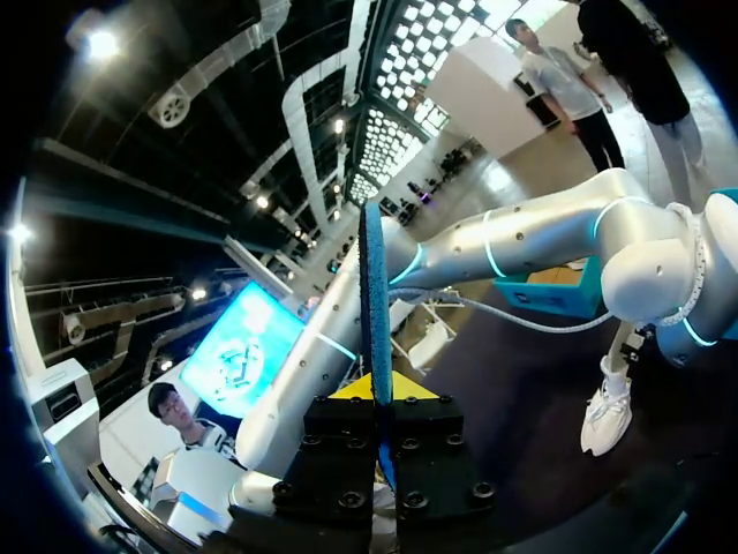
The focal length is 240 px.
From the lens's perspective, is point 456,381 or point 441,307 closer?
point 456,381

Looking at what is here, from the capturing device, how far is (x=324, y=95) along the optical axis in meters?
4.624

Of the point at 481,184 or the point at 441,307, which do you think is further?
the point at 481,184

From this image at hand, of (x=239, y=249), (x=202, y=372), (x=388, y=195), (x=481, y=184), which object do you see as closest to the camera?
(x=202, y=372)

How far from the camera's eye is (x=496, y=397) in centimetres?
61.8

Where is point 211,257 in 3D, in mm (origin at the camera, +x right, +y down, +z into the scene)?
(-5214, -776, 5914)

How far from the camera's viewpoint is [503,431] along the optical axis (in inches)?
19.99

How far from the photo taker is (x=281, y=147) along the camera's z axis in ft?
17.184

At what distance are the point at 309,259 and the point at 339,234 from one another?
1.295m

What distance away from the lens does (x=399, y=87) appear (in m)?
5.167

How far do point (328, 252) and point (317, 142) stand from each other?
3392 mm

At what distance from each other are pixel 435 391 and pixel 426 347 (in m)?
0.987

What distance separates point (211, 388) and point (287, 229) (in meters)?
6.801

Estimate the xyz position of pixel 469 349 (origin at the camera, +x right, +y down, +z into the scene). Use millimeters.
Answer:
(332, 256, 889)

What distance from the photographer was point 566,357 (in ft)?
1.618

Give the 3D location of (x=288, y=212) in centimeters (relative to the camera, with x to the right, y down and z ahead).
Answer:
(-321.0, -235.9, 740.4)

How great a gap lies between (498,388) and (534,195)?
3102mm

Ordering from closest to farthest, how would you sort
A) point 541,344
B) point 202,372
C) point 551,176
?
point 541,344 → point 202,372 → point 551,176

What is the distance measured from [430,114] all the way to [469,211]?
3.566m

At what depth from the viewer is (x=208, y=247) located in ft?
17.937

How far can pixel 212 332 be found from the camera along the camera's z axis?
1.497 metres

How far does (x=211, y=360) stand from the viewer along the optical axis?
56.60 inches

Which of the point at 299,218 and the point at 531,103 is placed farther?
the point at 299,218
